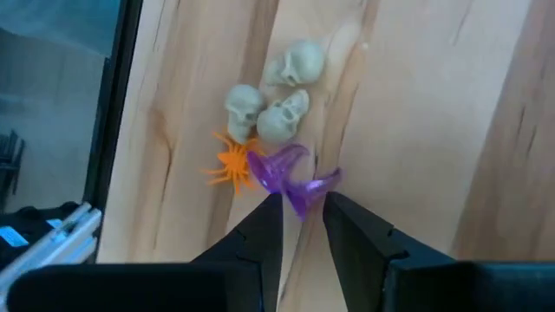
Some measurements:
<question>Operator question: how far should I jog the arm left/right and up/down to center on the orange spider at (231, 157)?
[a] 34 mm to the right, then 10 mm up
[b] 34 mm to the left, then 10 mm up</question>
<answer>[b] 34 mm to the left, then 10 mm up</answer>
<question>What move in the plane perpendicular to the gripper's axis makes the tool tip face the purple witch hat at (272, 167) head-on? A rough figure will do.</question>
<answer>15 mm to the left, then 10 mm up.</answer>
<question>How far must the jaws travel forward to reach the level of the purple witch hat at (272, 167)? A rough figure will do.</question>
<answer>13 mm.</answer>
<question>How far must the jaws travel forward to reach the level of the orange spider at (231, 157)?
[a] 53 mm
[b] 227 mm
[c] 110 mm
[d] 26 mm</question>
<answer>[d] 26 mm</answer>
